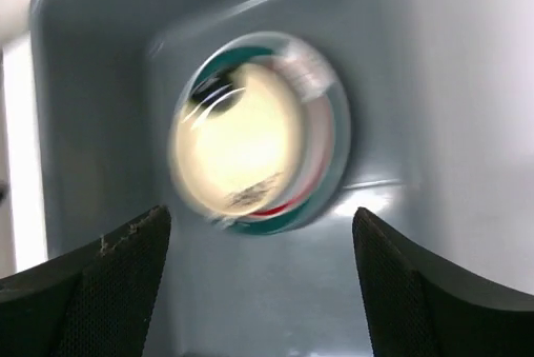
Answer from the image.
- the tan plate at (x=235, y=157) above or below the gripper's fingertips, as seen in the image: above
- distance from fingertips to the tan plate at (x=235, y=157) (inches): 10.9
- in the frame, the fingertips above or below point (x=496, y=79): below
